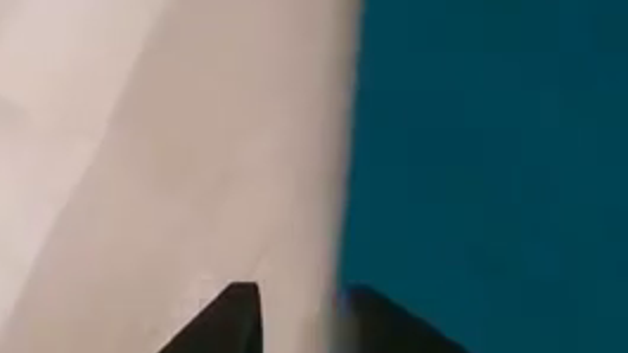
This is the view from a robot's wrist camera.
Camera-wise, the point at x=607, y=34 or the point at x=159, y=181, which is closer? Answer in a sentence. It's the point at x=159, y=181.
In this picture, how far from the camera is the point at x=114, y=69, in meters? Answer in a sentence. That's 0.267 metres.
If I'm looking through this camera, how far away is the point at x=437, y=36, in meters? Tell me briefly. 0.293 metres from the camera.
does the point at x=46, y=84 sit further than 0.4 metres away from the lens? no
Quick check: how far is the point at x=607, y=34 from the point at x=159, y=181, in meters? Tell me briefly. Somewhere around 0.180 metres.
